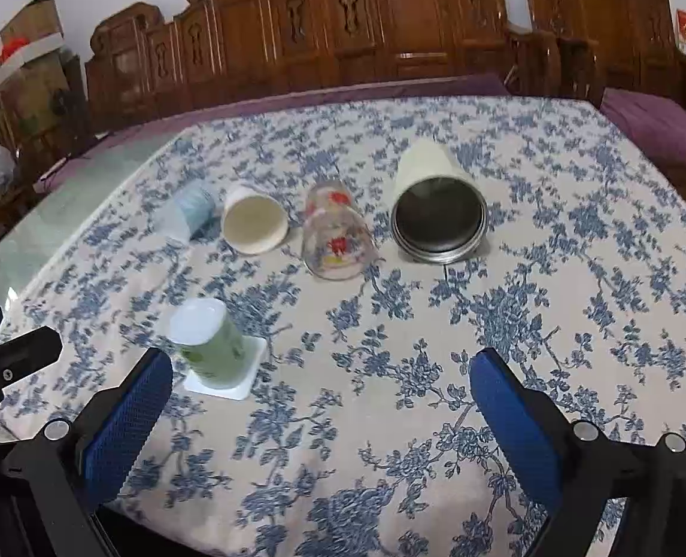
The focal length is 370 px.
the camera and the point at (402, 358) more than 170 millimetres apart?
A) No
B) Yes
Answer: B
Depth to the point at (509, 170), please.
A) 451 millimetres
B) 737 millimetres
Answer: A
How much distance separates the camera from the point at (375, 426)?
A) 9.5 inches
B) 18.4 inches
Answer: A
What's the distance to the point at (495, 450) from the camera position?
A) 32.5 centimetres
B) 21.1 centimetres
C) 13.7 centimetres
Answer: B
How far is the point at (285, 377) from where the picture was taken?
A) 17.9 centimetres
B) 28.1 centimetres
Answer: B
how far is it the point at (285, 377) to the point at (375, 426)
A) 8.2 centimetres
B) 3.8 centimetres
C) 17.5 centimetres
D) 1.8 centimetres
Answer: A
